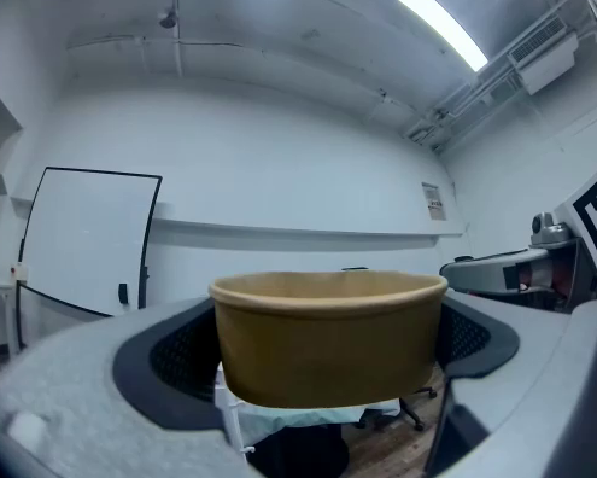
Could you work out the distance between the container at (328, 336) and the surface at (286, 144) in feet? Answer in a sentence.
As the crow flies, the container at (328, 336) to the surface at (286, 144) is 5.9 ft.
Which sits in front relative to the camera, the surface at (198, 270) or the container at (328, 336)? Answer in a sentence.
Between the surface at (198, 270) and the container at (328, 336), the one closer to the camera is the container at (328, 336).
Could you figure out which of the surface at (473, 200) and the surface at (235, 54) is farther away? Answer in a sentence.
Comparing the surface at (235, 54) and the surface at (473, 200), the more distant object is the surface at (473, 200).
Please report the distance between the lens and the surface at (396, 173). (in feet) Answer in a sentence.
Along the camera's viewing axis, the surface at (396, 173) is 6.5 ft out.
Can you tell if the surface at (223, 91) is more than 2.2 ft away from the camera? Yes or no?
yes
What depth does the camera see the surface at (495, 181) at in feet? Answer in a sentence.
The picture puts the surface at (495, 181) at a depth of 5.5 ft.
